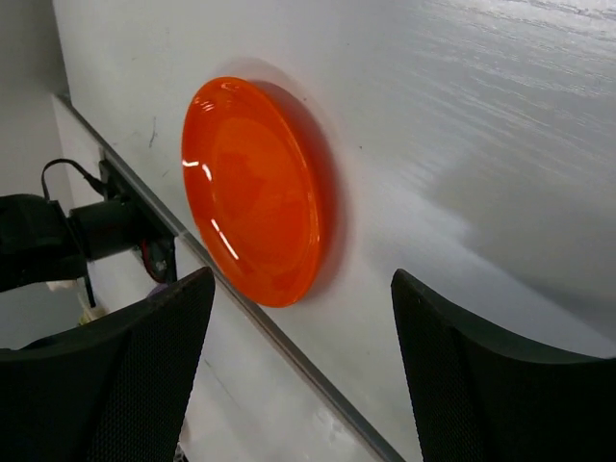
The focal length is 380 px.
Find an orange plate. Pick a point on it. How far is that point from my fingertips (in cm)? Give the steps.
Where the fingertips would meet: pixel (301, 276), depth ≈ 14.9 cm
Orange plate: pixel (248, 177), depth ≈ 25.0 cm
Forward = object depth - fingertip depth = 25.0 - 14.9 = 10.1 cm
Right of the fingertips ≈ -3.9 cm
Down from the fingertips ≈ -5.3 cm
Distance = √(forward² + right² + down²) = √(10.1² + (-3.9)² + (-5.3)²) = 12.1 cm
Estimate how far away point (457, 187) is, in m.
0.155
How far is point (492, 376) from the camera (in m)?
0.065
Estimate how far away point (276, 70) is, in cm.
21.3
